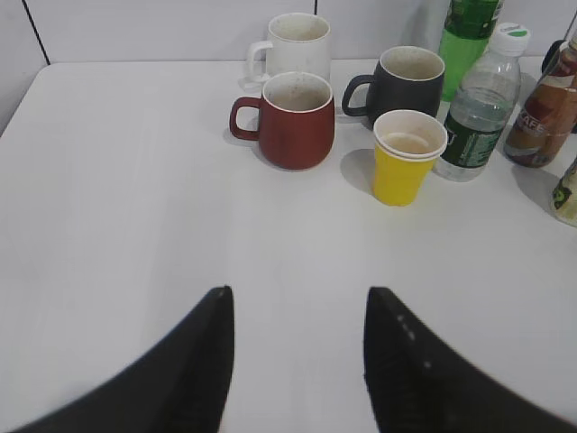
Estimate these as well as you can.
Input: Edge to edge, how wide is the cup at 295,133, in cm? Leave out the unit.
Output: 12.4
